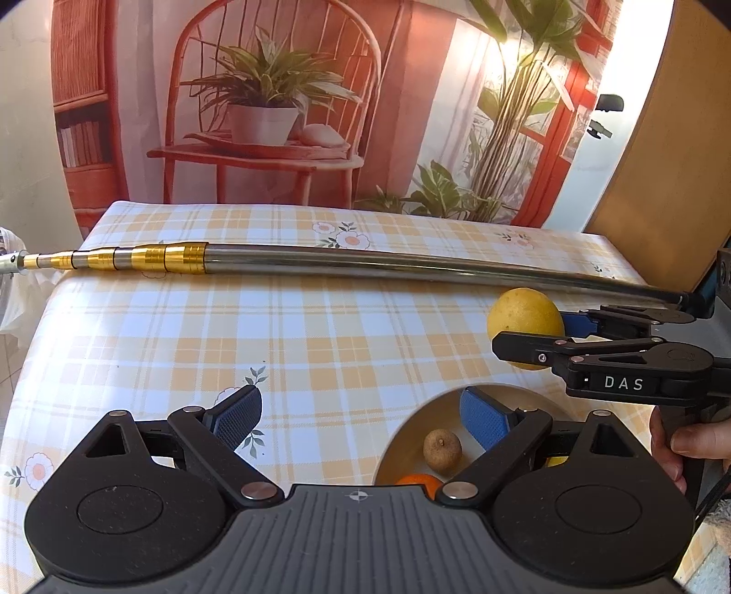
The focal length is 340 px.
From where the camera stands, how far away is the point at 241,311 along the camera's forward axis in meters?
0.28

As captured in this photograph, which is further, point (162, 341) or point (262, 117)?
point (262, 117)

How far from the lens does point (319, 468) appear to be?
20.3 centimetres

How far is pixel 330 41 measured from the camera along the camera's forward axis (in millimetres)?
480

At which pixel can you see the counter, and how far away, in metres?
(320,329), 0.286 metres

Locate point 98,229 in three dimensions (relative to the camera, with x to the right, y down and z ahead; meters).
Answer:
(-0.329, -0.101, 0.332)

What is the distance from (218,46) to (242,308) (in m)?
0.54

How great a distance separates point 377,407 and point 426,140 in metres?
0.60

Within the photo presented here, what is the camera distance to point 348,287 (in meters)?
0.33

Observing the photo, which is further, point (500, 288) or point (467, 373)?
point (500, 288)

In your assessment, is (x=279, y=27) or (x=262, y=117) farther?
(x=262, y=117)

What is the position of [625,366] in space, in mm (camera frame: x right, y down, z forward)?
(130, 28, 128)

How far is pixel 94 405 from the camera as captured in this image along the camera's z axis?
0.19m

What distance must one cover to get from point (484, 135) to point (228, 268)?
0.61 m

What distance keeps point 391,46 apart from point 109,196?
0.70 metres

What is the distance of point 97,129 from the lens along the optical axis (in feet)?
1.66

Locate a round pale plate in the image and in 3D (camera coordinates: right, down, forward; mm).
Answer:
(439,421), at (55, 77, 221)

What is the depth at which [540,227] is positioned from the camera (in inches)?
31.29

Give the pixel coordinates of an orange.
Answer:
(423, 479)

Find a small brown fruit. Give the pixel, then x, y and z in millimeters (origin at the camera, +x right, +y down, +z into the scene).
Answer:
(442, 450), at (52, 89, 198)

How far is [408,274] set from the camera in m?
0.33
